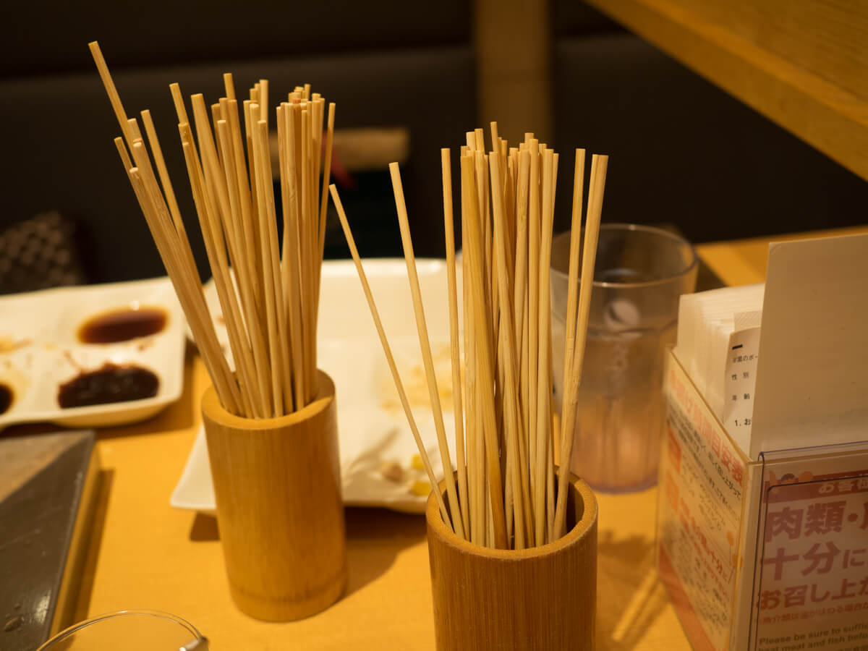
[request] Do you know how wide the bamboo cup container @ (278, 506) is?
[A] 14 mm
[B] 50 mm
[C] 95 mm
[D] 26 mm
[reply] [B] 50 mm
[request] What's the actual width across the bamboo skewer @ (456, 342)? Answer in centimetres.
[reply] 0.3 cm
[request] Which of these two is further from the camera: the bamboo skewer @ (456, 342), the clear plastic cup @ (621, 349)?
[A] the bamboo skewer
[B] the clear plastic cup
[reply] [B] the clear plastic cup
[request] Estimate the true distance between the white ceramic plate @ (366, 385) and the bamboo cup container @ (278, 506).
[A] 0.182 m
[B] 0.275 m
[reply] [A] 0.182 m
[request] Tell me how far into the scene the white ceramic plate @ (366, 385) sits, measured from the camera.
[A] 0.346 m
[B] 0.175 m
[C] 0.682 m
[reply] [C] 0.682 m
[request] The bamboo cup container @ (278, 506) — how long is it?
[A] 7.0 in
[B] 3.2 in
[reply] [B] 3.2 in
